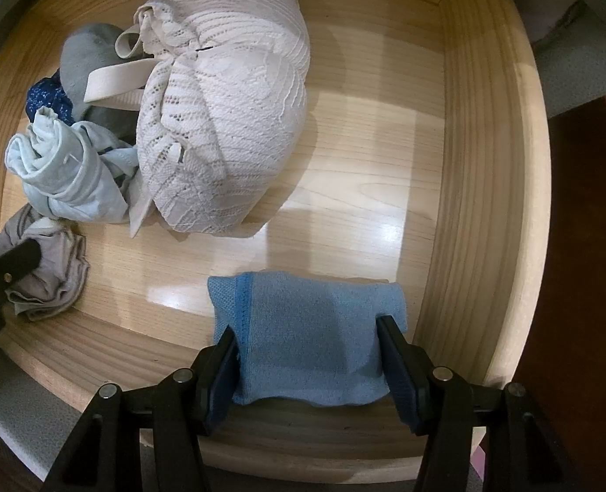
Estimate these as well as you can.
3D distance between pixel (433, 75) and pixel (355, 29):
2.3 inches
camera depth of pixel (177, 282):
5.6 inches
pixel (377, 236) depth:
5.5 inches
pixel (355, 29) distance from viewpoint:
5.2 inches
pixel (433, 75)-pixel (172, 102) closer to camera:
Pixel (172, 102)
